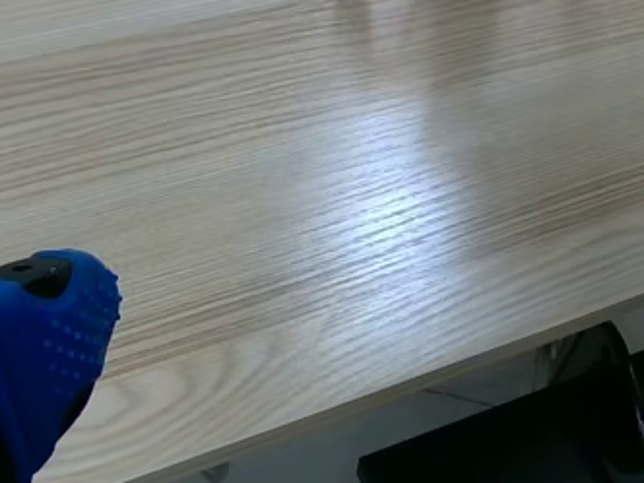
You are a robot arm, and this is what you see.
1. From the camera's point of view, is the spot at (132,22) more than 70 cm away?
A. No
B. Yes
A. No
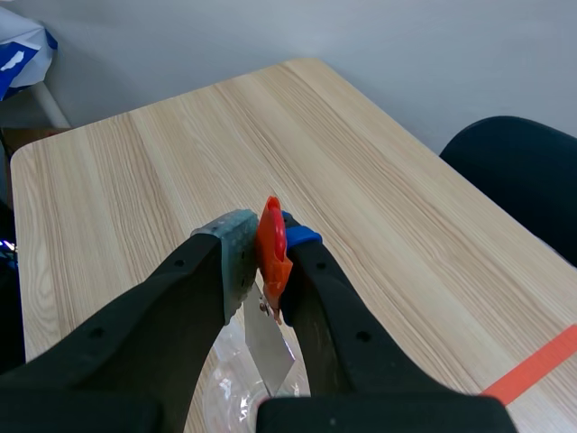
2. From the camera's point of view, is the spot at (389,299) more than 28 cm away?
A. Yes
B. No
A. Yes
